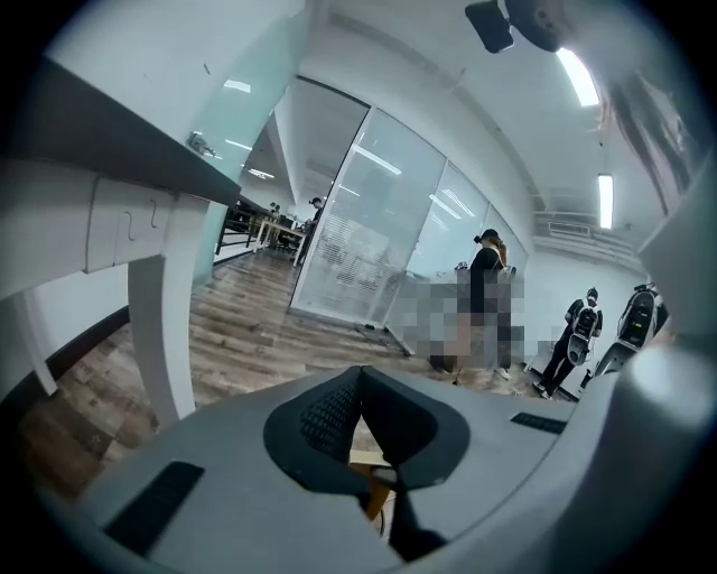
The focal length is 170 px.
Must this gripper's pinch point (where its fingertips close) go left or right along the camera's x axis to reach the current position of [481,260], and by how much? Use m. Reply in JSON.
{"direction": "right", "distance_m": 1.212}

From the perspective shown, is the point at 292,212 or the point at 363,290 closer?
the point at 363,290

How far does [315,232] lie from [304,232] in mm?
2746

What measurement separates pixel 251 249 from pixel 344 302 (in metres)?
3.14

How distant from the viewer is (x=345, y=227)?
1.83 meters

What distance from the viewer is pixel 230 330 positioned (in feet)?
3.44

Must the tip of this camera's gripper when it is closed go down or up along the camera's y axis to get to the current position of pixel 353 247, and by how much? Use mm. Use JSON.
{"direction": "up", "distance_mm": 505}

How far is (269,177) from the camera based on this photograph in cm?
371.8

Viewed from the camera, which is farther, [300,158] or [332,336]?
[300,158]

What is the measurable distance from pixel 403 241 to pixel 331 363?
1.67 meters

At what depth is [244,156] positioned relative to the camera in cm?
125.5

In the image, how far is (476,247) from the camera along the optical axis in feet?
8.61

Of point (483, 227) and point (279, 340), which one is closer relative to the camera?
point (279, 340)

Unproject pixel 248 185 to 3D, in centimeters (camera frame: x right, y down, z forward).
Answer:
(-300.7, -267.1, 361.8)

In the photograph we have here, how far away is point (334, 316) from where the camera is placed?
2.10 metres

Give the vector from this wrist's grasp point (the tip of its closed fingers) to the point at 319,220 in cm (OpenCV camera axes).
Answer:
(-45.4, -75.7, 160.4)

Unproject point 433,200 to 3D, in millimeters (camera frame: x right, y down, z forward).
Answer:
(978, -1186, 2091)

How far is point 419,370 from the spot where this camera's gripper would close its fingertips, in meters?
1.84

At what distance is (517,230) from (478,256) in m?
2.94

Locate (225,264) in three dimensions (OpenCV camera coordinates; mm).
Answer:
(-2121, -347, 2228)

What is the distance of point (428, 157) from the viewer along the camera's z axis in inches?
74.69

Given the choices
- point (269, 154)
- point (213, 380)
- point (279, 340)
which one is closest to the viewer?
point (213, 380)

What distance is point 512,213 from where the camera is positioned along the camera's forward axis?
2812 millimetres

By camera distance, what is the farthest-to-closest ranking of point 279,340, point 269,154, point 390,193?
point 269,154, point 390,193, point 279,340

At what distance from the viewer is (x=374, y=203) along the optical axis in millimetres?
1860

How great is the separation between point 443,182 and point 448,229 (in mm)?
693

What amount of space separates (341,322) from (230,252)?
7.863 ft
